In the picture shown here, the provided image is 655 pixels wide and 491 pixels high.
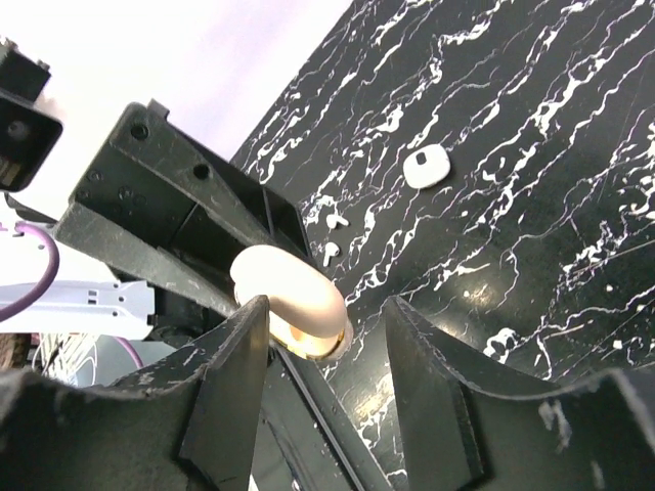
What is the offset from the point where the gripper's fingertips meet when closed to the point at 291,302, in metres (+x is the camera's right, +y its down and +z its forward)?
(-0.014, 0.001, 0.004)

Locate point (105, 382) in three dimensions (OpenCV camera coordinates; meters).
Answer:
(-0.434, 0.255, 0.764)

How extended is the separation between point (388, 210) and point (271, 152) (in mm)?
258

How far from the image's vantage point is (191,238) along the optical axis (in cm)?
21.8

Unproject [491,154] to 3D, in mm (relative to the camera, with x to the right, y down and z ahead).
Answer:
(179, -106, 446)

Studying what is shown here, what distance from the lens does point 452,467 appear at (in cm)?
6.6

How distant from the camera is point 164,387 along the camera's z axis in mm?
67

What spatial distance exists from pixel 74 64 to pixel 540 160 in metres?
0.614

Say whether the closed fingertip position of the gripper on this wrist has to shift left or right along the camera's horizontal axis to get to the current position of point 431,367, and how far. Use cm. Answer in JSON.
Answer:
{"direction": "right", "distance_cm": 2.2}

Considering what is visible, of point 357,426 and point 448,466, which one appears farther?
point 357,426

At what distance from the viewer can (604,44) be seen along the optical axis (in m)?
0.408

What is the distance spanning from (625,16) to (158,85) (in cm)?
61.1

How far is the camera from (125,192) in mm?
196

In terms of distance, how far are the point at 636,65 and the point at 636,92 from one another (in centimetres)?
2.9

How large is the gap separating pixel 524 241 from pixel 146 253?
0.355 metres

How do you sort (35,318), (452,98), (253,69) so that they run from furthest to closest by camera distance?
(253,69)
(452,98)
(35,318)

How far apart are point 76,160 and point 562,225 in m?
0.399

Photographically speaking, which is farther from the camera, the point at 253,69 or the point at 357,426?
the point at 253,69

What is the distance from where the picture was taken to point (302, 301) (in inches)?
6.00

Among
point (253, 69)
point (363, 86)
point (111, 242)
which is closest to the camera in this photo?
point (111, 242)

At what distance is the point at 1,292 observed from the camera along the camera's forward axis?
373mm

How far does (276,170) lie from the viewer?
0.646 meters

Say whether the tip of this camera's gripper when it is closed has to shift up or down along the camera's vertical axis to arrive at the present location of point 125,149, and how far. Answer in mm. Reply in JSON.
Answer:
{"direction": "up", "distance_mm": 64}

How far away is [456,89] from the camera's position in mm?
494

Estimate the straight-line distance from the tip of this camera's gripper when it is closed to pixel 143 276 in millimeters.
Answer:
94

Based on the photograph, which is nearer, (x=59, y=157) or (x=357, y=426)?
(x=59, y=157)

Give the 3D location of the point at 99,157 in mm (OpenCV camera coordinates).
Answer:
(-109, -44, 186)
